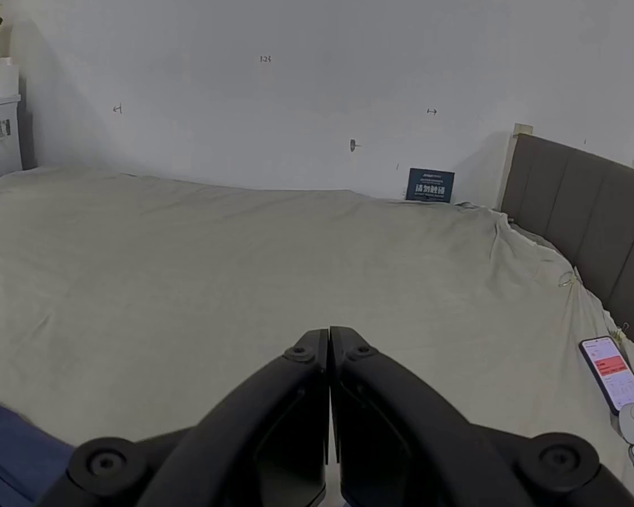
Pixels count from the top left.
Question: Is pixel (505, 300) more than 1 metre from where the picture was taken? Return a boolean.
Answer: False

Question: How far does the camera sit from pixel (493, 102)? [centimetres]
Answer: Depth: 95.8 centimetres.

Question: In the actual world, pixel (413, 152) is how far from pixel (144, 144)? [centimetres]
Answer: Approximately 106.1 centimetres.

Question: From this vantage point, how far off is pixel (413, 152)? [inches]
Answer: The camera is 42.3 inches from pixel (413, 152).

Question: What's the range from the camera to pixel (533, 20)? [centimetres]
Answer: Depth: 78.0 centimetres.

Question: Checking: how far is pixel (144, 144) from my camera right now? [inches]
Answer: 44.3 inches or so.

